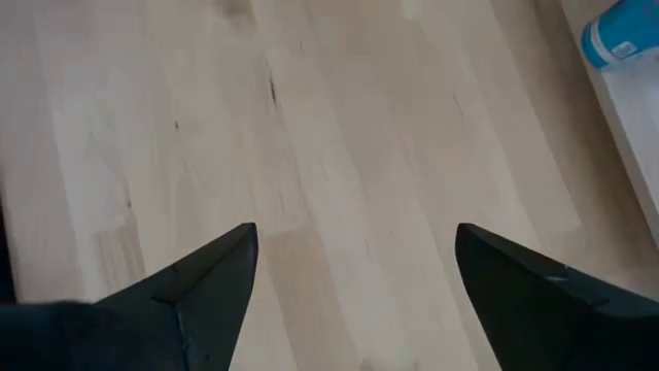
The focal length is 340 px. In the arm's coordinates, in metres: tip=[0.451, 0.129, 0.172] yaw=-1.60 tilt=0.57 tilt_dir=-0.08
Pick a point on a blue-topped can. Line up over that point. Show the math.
Blue-topped can: at (621, 35)
Spot straight below the gripper: (335, 252)
Error right in the picture ≈ 0.217 m
Error up in the picture ≈ 0.162 m
Picture right, in the arm's axes = (cos(yaw), sin(yaw)) = (cos(-1.60), sin(-1.60)) = (-0.029, -1.000)
Picture up, in the arm's axes = (-sin(yaw), cos(yaw)) = (1.000, -0.029)
Move = error right × picture right + error up × picture up = 0.217 × (-0.029, -1.000) + 0.162 × (1.000, -0.029) = (0.156, -0.222) m
Target = tip + move = (0.451, 0.129) + (0.156, -0.222) = (0.607, -0.093) m
Distance to move = √(0.156² + (-0.222)²) = 0.271 m
Already lined up (within 0.02 m)? 0.271 ≥ 0.02, so no
